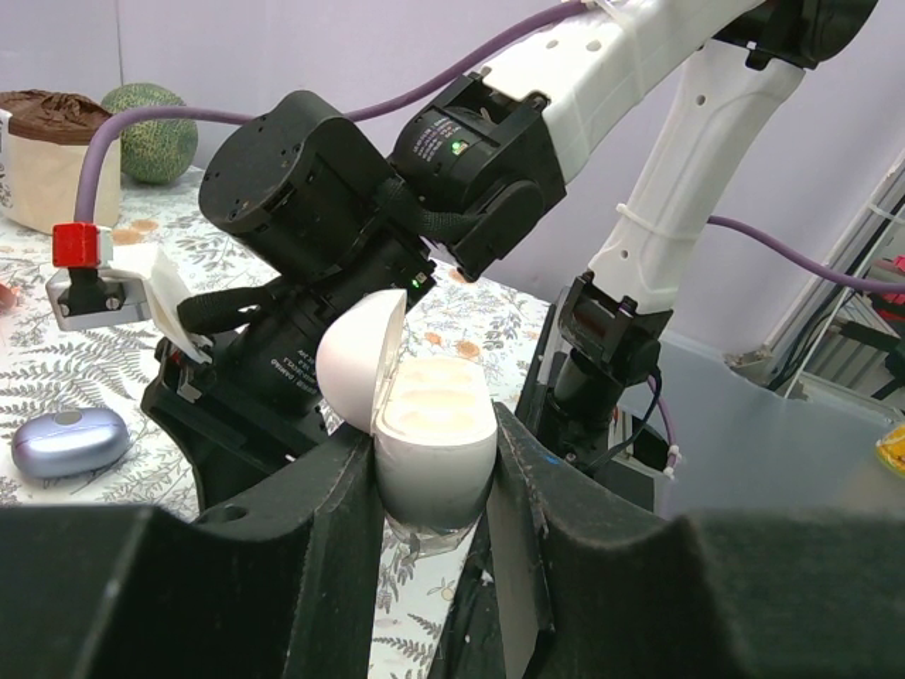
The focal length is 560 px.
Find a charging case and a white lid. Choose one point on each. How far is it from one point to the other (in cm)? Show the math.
Charging case: at (426, 409), depth ≈ 10.9 cm
White lid: at (357, 364), depth ≈ 10.6 cm
Gap across the image ≈ 1.6 cm
Depth gap = 10.9 − 10.6 = 0.3 cm
Distance = √(gap across the image² + depth gap²) = √(1.6² + 0.3²) = 1.6 cm
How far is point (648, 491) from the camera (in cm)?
49.4
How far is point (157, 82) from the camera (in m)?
0.830
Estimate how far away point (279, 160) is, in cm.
21.4
